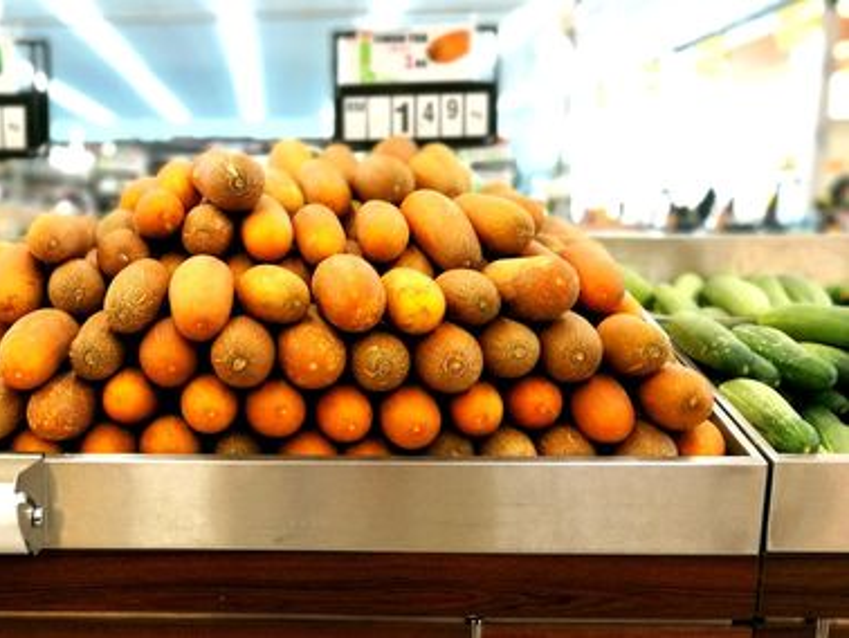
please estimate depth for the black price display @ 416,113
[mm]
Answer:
Approx. 2144 mm
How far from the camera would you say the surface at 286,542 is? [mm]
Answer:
Approx. 1112 mm
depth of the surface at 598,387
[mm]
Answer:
Approx. 1127 mm
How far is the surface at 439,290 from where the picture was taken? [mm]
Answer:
Approx. 1109 mm
